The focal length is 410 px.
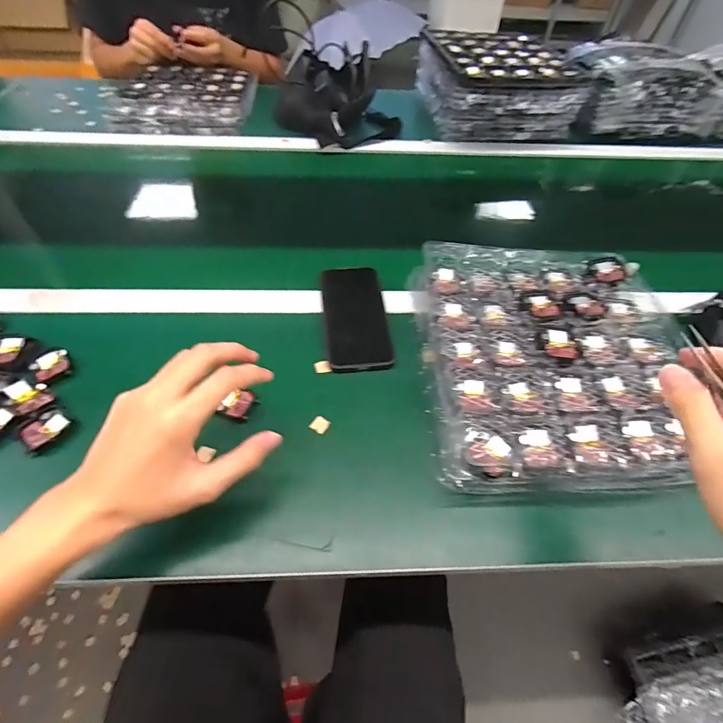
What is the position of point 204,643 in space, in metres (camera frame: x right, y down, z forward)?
(-0.152, 0.272, 0.400)

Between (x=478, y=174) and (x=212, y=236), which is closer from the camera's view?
(x=478, y=174)

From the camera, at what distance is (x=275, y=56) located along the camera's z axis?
114.8 cm

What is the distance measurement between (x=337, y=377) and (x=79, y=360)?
0.925 feet

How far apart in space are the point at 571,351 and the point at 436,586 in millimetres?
288

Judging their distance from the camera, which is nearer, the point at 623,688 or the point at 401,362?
the point at 401,362

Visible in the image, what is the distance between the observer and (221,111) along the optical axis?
808 millimetres

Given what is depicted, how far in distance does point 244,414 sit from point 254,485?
7.2cm

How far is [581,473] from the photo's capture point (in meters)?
0.373

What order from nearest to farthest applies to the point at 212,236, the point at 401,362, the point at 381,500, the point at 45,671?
1. the point at 381,500
2. the point at 401,362
3. the point at 45,671
4. the point at 212,236

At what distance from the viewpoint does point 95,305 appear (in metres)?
0.516

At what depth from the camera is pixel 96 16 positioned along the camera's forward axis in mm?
996

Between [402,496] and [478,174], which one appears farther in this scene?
[478,174]

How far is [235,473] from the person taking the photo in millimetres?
317

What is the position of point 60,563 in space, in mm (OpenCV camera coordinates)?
(-203, 136, 278)

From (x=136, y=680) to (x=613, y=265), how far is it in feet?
2.276

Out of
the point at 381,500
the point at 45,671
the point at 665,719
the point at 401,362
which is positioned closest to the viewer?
the point at 381,500

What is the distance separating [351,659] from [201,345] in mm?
392

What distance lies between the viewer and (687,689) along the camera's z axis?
824 mm

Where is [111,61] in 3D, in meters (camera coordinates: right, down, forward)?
(-0.647, -0.776, 1.073)

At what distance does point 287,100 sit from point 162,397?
73.1cm

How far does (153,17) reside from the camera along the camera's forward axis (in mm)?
1042

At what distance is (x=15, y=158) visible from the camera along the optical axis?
0.830m
